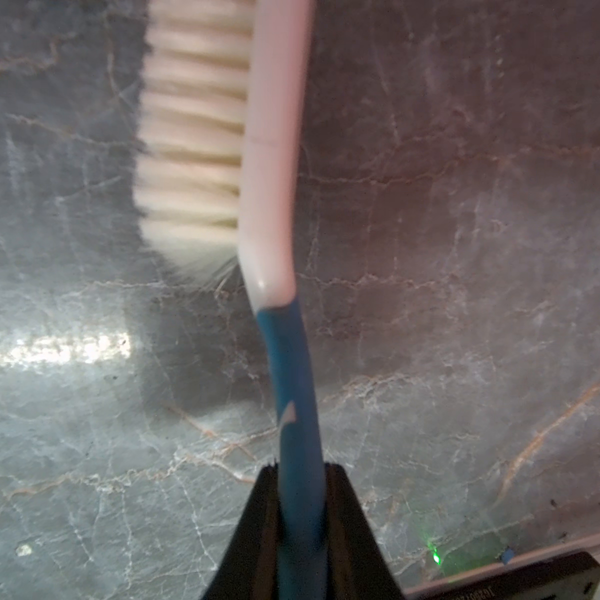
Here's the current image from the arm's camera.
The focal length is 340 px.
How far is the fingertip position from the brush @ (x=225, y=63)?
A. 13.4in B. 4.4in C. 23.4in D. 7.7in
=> B
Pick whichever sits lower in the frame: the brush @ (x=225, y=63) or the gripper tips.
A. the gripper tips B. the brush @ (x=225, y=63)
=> A
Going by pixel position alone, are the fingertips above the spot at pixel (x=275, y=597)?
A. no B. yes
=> B
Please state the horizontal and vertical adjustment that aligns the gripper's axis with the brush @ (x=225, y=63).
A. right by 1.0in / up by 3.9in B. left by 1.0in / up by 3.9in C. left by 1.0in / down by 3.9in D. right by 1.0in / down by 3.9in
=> B
